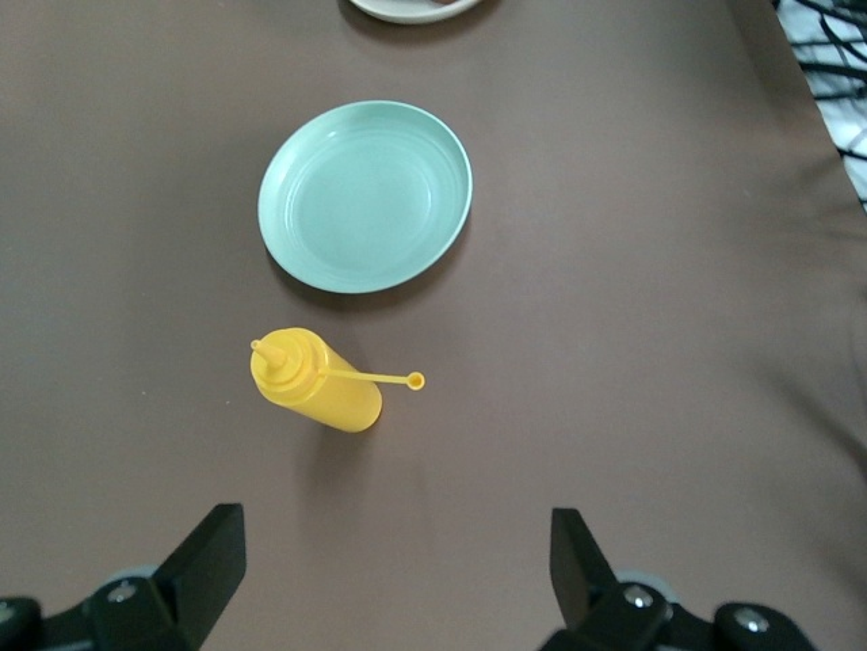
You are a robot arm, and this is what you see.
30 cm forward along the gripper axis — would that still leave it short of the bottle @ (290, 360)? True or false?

false

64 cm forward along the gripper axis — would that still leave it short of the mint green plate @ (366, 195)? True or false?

false

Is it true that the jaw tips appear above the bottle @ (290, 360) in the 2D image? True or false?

false

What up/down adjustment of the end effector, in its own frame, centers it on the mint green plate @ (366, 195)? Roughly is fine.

6 in up

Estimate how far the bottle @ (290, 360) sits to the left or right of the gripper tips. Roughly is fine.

3 in to the left

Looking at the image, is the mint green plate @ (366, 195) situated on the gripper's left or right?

left

